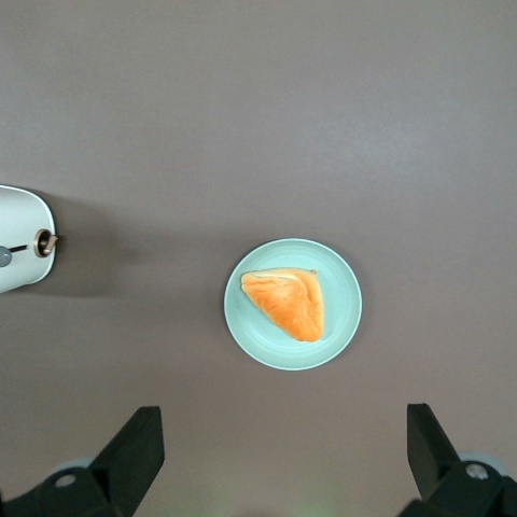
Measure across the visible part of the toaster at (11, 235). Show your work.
True size ≈ 13.7 cm
Opposite edges: (11, 186), (11, 290)
Size in the image = 290 - 186 = 104 px
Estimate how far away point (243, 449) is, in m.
0.665
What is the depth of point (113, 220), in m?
0.595
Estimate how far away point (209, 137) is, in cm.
57.9
